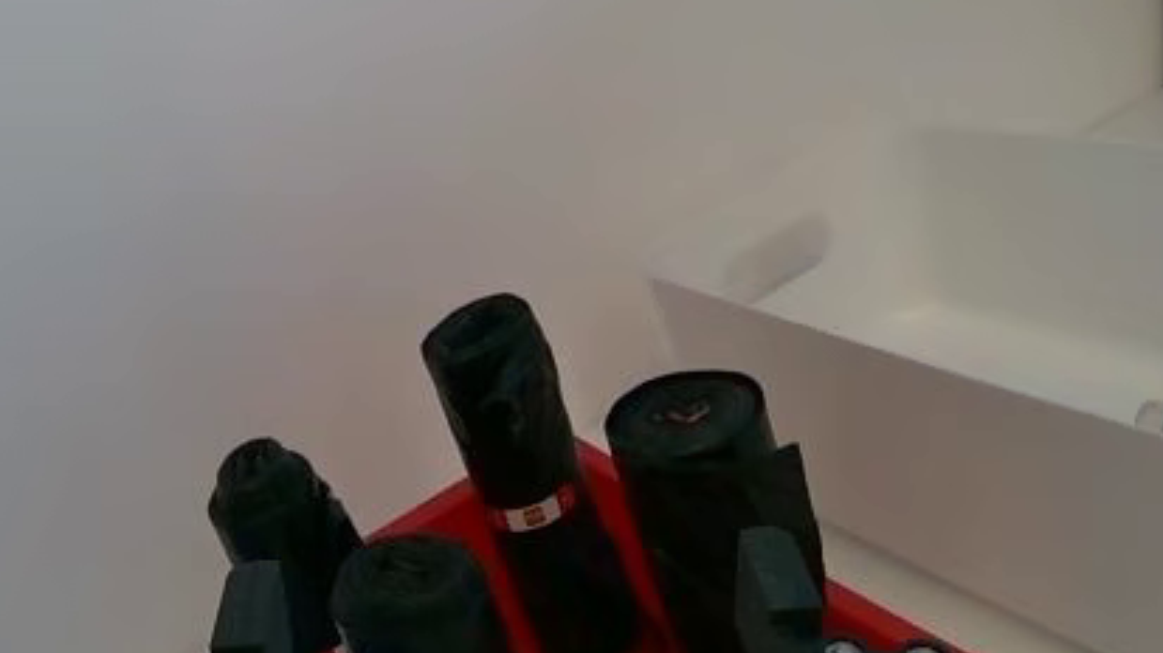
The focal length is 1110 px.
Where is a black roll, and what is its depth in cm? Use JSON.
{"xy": [491, 361], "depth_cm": 39.2}
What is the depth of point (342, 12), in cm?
52.1
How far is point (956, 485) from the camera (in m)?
0.406
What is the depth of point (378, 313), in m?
0.558
